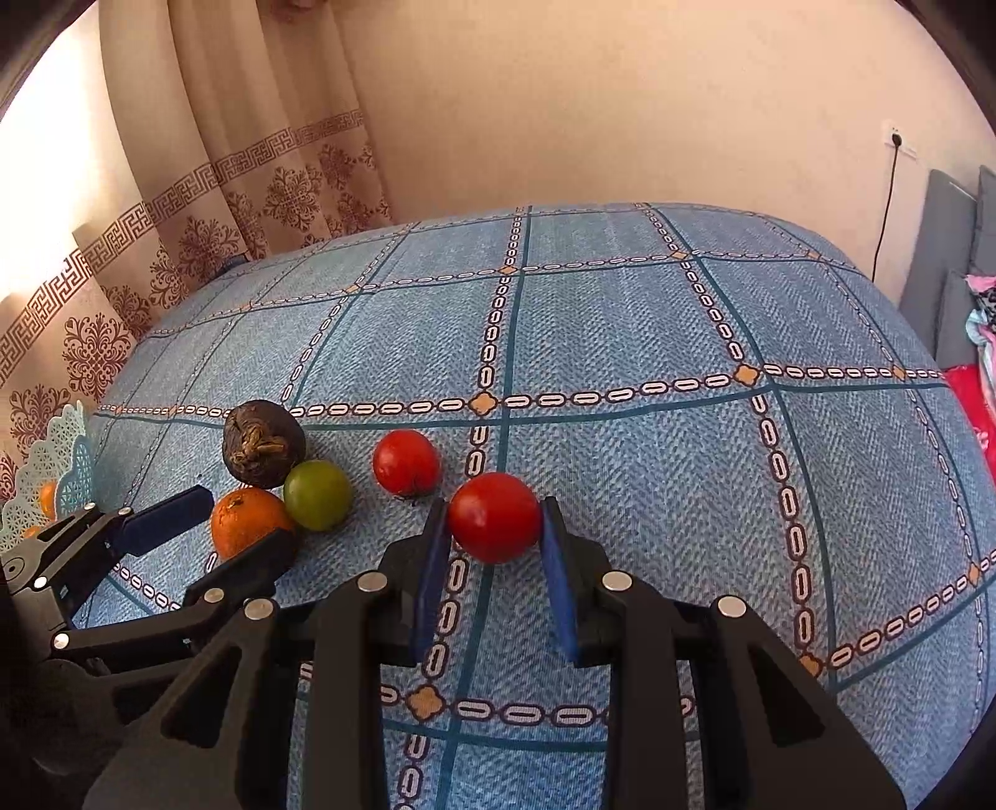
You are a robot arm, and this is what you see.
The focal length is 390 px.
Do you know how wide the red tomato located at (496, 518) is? About 2.7 centimeters.
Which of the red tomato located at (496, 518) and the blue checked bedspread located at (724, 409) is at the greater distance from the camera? The blue checked bedspread.
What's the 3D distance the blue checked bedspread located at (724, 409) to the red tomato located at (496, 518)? About 11.1 centimeters.
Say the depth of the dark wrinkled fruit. About 13.7 centimeters.
